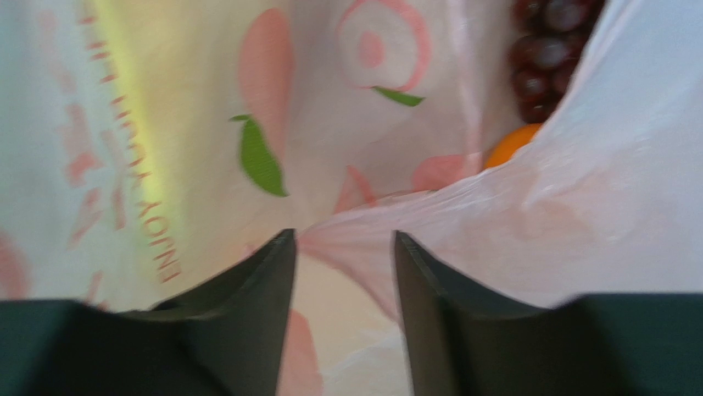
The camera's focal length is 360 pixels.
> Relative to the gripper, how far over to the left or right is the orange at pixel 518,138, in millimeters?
117 millimeters right.
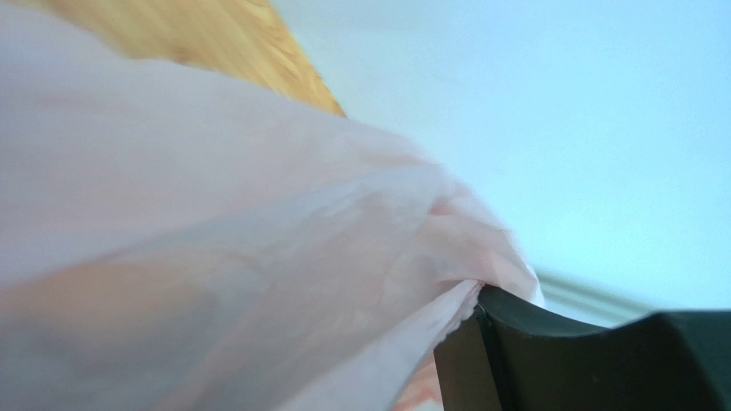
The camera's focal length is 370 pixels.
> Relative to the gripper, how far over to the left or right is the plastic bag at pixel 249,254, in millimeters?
68 millimeters left.
